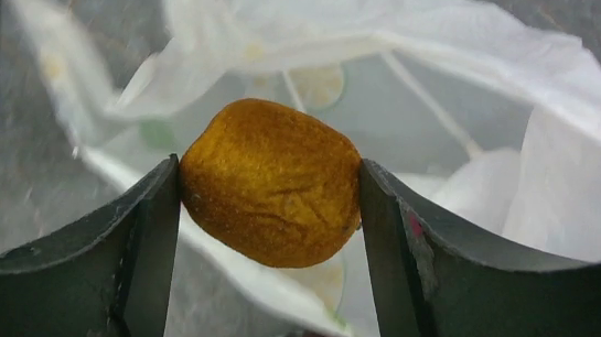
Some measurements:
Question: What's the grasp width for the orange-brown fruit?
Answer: approximately 0.060 meters

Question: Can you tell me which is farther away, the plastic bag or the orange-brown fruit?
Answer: the plastic bag

